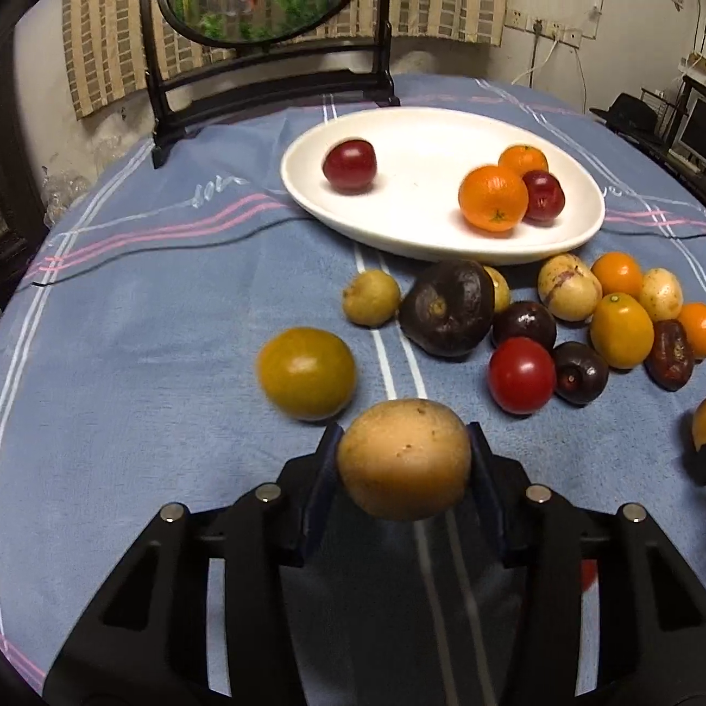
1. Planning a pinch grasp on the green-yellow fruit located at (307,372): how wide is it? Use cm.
4.0 cm
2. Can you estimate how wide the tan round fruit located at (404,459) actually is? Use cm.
4.2 cm
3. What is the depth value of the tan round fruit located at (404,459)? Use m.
0.092 m
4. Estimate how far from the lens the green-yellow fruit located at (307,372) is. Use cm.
11.8 cm
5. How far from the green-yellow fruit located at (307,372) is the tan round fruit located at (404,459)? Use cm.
4.9 cm
